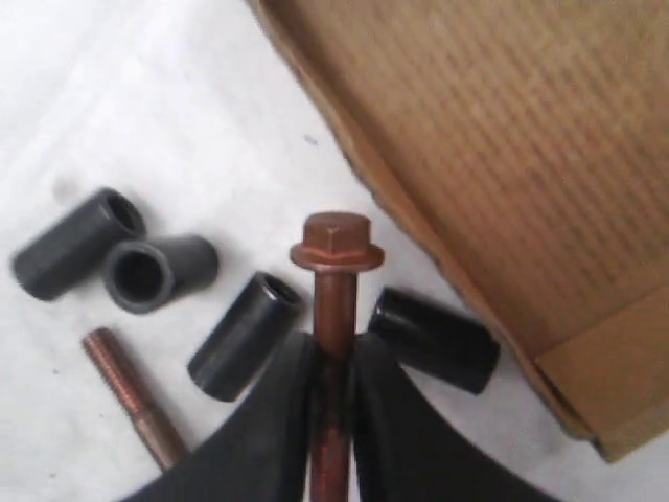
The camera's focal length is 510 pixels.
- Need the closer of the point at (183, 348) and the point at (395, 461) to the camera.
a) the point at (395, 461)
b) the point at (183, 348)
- a
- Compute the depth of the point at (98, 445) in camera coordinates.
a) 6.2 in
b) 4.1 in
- a
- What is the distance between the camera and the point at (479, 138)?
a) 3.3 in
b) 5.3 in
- b
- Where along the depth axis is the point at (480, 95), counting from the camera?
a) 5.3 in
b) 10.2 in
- a
